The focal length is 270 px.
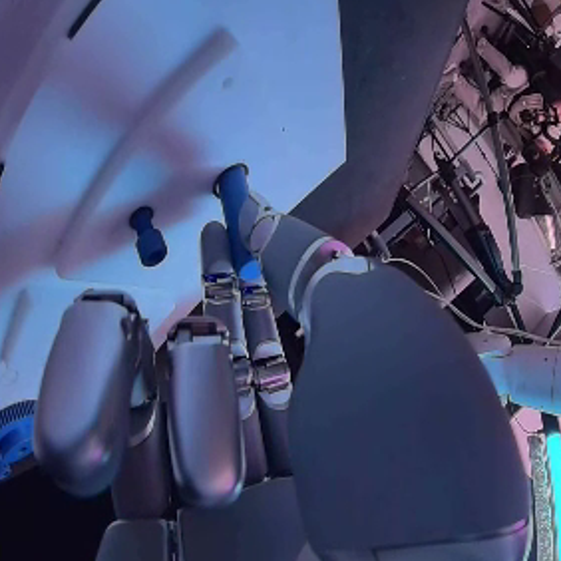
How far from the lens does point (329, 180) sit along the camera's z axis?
0.845ft

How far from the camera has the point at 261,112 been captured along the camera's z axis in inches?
5.14

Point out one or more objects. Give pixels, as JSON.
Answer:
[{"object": "small blue peg", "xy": [235, 211]}]

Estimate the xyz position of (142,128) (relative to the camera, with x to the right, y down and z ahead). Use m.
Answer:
(-0.054, -0.048, 0.093)

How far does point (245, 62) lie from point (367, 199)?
327 mm

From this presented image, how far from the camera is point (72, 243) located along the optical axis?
0.347 ft

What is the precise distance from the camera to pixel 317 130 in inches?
6.95

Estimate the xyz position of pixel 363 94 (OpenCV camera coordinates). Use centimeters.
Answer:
(5.7, -11.0, 17.4)

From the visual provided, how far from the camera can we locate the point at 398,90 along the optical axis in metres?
0.20

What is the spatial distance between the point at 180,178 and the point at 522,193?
3243 millimetres

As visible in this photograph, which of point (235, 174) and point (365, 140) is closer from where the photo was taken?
point (235, 174)

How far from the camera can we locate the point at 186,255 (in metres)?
0.18

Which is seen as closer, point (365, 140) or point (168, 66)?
point (168, 66)

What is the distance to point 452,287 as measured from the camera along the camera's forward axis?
130.1 cm

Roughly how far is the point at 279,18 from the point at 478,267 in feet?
2.11

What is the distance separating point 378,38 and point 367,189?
23.1 centimetres

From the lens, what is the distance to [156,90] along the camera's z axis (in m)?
0.09

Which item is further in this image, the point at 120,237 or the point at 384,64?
the point at 384,64
